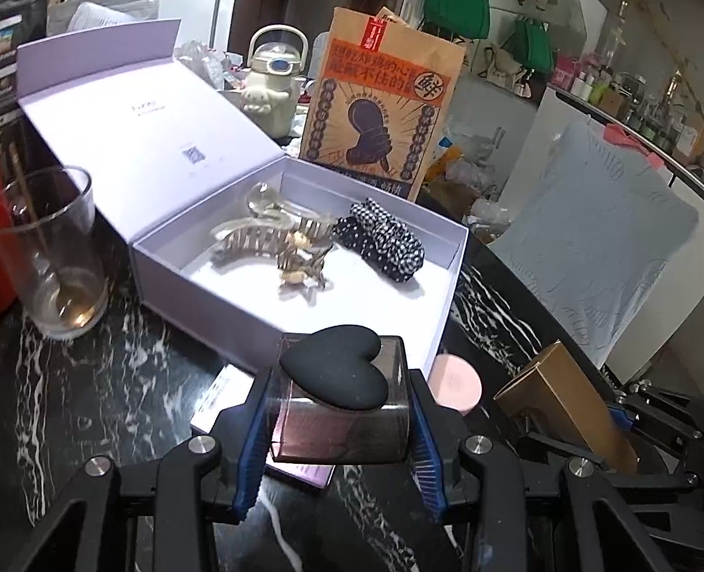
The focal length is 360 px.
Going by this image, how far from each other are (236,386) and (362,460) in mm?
137

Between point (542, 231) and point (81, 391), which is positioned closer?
point (81, 391)

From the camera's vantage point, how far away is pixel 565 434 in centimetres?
15.4

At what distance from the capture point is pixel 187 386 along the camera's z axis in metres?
0.217

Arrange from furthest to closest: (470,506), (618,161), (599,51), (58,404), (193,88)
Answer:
(599,51) > (618,161) > (193,88) > (58,404) > (470,506)

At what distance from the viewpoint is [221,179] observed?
0.301m

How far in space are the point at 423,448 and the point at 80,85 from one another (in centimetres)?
41.5

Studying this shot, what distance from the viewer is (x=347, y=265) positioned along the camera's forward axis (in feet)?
1.139

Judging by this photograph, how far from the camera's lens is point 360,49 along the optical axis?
0.317m

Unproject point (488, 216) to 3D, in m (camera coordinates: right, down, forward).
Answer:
(0.669, -0.338, 1.641)

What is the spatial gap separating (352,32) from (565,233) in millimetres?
725

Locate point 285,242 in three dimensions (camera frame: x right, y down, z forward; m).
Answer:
(-0.059, -0.039, 0.313)

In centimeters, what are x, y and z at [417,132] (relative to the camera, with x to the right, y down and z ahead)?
(7.7, -17.6, 37.9)

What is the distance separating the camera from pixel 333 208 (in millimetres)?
397

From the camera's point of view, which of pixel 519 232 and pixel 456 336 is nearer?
pixel 456 336

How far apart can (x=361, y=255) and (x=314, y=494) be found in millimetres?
238

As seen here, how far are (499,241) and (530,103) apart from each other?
153.1 centimetres

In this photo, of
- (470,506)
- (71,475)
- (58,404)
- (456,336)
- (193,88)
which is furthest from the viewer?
(193,88)

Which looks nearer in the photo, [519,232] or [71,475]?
[71,475]

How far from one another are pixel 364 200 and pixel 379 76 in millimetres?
140

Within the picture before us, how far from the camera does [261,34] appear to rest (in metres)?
0.444

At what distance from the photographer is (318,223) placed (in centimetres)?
34.2

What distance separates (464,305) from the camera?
35.2 centimetres
